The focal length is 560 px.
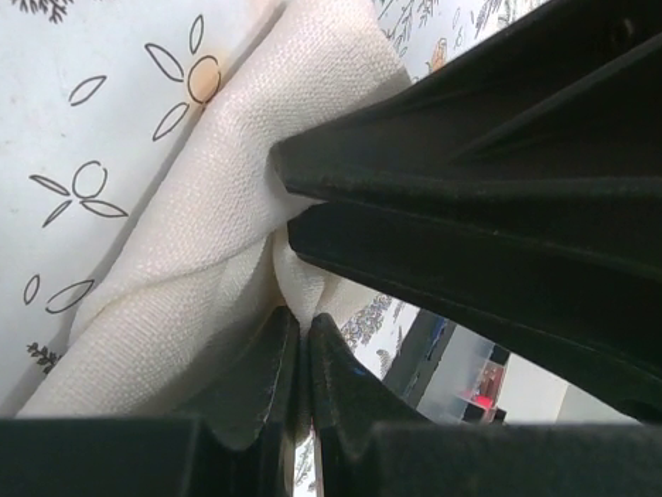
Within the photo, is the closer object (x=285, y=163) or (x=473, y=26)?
(x=285, y=163)

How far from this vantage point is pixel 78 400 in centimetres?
9.4

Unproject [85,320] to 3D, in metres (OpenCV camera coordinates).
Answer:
(-0.044, 0.013, 0.098)

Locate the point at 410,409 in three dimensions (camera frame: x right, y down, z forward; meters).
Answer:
(0.012, 0.024, 0.082)

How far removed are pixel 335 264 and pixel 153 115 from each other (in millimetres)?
48

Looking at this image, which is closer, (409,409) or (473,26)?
(409,409)

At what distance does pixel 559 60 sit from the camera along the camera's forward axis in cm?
11.6

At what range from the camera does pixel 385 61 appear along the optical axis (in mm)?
130

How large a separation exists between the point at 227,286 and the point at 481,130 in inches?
2.43

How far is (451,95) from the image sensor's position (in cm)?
11.5

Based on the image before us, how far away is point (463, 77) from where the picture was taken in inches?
4.49

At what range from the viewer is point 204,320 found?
0.376 feet

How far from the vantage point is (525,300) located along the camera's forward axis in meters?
0.108

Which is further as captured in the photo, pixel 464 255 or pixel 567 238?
pixel 464 255

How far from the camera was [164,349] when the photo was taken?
0.104m

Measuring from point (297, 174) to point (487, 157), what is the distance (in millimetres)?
35

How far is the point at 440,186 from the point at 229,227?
0.042 meters

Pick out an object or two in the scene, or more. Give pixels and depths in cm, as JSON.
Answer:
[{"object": "napkin", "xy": [221, 164], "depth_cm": 10.7}]
